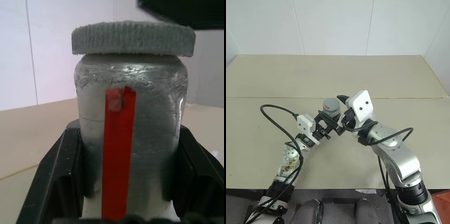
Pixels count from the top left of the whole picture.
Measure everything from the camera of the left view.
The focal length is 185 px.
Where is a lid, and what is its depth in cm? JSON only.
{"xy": [133, 38], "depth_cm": 5.6}
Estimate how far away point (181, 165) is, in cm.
6.5
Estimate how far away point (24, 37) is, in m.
0.614
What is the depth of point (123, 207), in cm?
6.7
